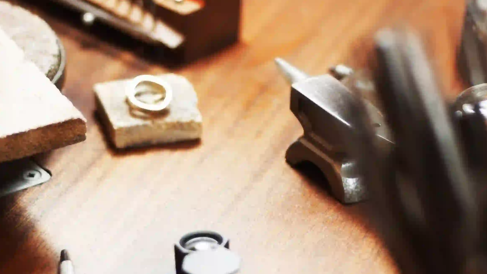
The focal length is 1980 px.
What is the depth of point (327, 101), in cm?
88.4
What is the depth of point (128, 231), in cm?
87.4
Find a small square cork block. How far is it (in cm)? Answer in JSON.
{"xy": [150, 124], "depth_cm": 92.3}
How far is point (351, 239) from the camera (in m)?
0.867
